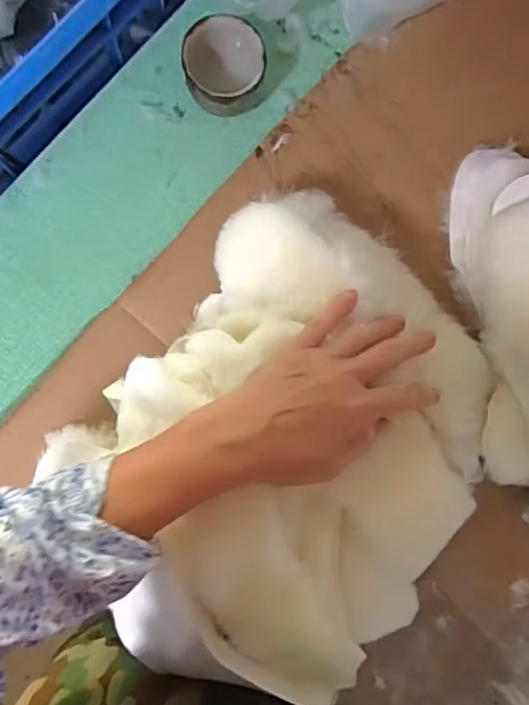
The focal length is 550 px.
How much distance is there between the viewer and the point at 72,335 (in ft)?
1.529

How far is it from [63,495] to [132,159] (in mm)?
294

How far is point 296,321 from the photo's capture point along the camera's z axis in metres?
0.372

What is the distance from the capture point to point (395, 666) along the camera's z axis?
1.476 feet

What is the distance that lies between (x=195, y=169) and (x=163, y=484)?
0.932 ft

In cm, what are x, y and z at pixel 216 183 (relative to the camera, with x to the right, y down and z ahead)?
(-4.0, -14.3, 47.0)

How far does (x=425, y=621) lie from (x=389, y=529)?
0.454 ft

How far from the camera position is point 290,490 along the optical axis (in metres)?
0.347

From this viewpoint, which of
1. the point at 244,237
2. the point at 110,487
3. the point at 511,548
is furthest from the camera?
the point at 511,548

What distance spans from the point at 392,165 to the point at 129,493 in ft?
1.109

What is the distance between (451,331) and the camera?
0.417m

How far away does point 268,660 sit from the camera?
1.165ft

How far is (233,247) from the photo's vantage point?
1.318 feet

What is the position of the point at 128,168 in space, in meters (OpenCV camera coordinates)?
(-0.113, -0.153, 0.463)

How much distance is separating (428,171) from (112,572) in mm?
387

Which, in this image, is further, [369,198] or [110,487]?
[369,198]

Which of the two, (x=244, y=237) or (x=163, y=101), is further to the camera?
(x=163, y=101)

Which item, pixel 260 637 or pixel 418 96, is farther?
pixel 418 96

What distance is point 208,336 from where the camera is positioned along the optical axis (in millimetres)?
375

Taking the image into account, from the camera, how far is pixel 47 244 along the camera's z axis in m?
0.462

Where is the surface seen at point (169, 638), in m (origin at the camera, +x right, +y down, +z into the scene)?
(-0.063, 0.190, 0.361)

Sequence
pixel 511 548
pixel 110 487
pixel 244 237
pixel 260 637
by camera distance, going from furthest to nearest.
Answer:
1. pixel 511 548
2. pixel 244 237
3. pixel 260 637
4. pixel 110 487

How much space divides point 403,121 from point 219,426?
322 mm
